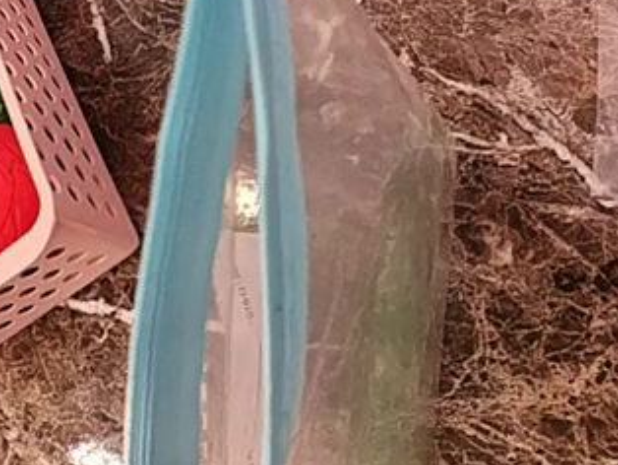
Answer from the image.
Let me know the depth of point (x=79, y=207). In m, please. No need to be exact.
0.25 meters from the camera.
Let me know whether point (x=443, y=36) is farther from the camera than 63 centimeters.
nope
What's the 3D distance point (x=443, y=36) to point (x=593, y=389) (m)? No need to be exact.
Close to 0.16 meters.
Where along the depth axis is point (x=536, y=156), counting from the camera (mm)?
I'd say 262 millimeters.
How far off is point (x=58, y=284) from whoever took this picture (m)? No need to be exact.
I'd say 0.28 meters.
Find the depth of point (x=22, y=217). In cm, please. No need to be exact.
23 centimeters.
